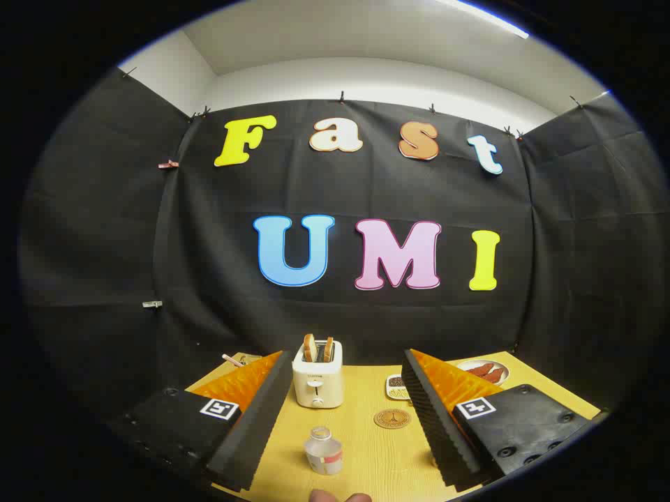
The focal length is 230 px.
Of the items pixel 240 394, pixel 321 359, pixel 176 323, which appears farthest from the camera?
pixel 176 323

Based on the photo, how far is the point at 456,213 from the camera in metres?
0.863

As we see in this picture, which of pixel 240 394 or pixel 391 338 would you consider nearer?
pixel 240 394

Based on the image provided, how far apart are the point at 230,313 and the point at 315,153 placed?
0.817 m

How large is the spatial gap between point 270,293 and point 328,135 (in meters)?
0.790

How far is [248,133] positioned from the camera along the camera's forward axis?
884 millimetres

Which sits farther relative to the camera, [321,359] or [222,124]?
[222,124]

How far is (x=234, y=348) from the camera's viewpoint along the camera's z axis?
807 millimetres

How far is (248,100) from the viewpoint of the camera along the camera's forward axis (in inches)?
36.14

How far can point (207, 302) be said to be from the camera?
816 mm

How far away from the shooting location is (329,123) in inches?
35.27

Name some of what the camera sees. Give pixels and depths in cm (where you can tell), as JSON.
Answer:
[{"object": "small clear bottle", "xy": [323, 452]}, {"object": "wooden table", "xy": [363, 446]}, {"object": "small dish", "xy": [396, 390], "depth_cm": 51.6}, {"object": "round brown coaster", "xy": [392, 418], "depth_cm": 38.5}, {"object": "cream toaster", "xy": [317, 382], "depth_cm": 44.5}]

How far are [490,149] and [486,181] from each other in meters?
0.268

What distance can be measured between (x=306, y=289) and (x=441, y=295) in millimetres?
532

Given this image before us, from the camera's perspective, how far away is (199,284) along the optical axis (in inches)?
32.24

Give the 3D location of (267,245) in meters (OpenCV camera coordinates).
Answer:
(-0.252, -0.024, 0.830)

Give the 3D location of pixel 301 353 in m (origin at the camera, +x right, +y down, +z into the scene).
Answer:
(-0.092, 0.310, 0.544)

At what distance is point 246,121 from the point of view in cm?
89.0
